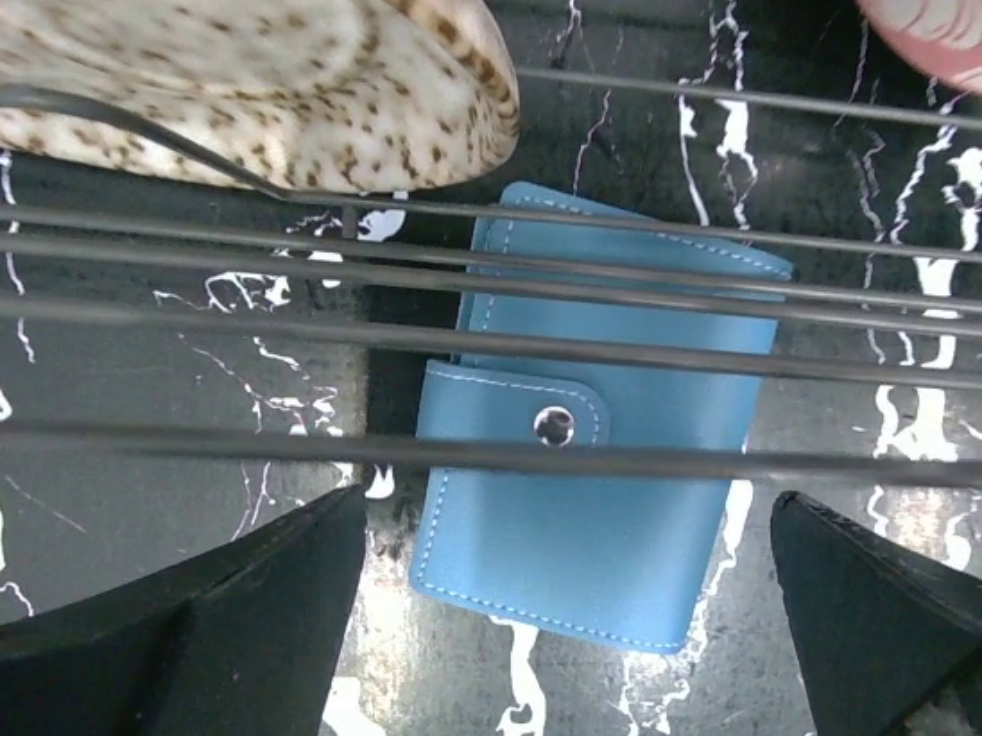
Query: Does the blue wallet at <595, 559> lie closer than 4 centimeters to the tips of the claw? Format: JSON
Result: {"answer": true}
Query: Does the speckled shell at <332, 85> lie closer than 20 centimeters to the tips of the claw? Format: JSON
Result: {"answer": true}
